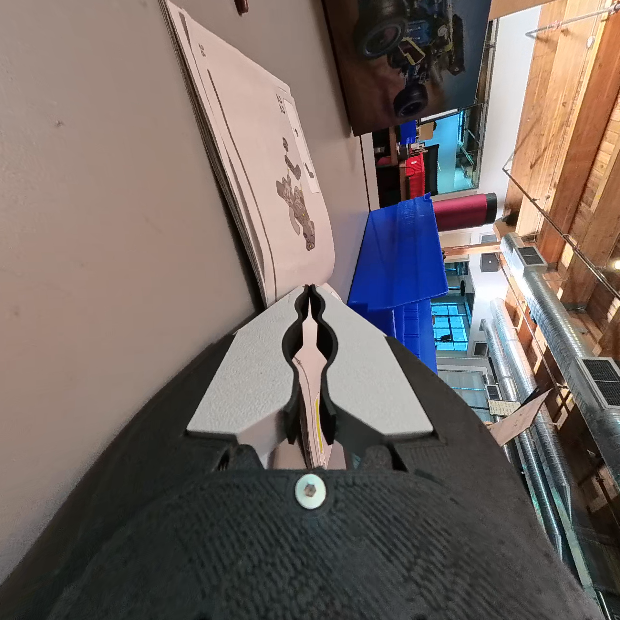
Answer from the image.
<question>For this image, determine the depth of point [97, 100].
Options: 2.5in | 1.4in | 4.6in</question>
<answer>2.5in</answer>
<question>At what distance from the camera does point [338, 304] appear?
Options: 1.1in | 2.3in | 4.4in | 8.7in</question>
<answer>4.4in</answer>
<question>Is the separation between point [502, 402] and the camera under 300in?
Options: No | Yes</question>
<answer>Yes</answer>
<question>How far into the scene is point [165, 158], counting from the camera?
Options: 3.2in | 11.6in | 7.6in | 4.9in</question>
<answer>3.2in</answer>
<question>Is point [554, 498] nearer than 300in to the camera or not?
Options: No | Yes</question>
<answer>Yes</answer>
